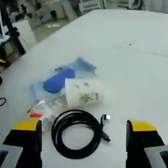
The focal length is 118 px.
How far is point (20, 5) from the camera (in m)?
4.340
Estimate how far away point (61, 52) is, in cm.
50.9
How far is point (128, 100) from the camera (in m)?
0.257
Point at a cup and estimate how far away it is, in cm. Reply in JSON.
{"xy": [83, 92], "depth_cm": 24.2}
